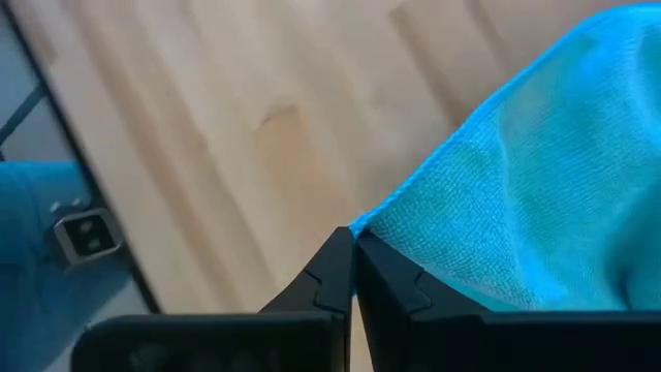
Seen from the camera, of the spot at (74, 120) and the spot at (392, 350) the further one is the spot at (74, 120).
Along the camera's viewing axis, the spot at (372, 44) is 229 millimeters out.
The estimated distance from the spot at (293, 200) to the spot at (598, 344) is 236 millimeters.
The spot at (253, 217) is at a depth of 281 millimeters.
